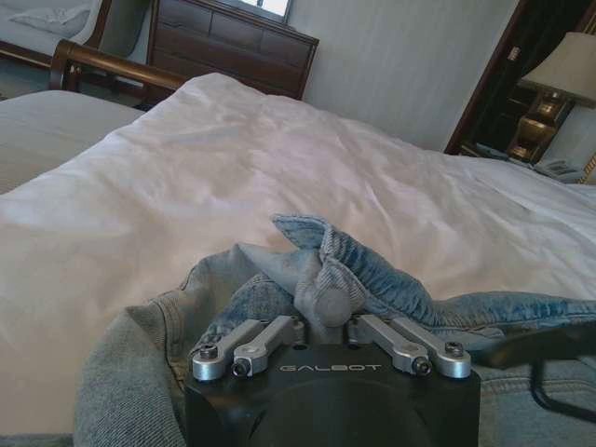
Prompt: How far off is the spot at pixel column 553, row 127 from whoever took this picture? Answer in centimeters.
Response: Close to 218.8 centimetres.

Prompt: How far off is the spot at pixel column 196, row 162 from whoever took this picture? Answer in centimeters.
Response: Close to 53.6 centimetres.

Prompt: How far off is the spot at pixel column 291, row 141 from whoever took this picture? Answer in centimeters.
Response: Close to 84.7 centimetres.

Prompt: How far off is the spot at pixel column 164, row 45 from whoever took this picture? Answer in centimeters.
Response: Close to 256.0 centimetres.

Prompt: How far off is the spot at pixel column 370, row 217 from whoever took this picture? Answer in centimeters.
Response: Close to 56.7 centimetres.

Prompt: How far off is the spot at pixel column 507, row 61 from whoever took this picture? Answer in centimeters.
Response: Close to 310.3 centimetres.

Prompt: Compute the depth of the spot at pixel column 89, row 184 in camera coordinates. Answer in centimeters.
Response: Roughly 38.4 centimetres from the viewpoint.

